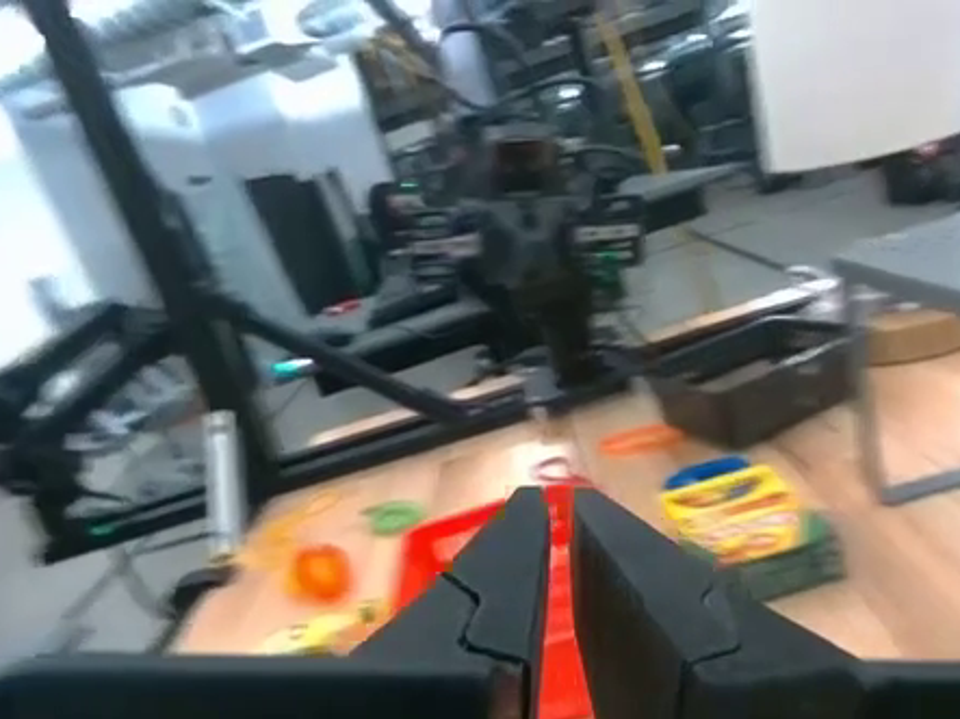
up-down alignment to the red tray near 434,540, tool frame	down: 188 millimetres
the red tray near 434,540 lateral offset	left: 50 millimetres
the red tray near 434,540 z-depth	447 millimetres
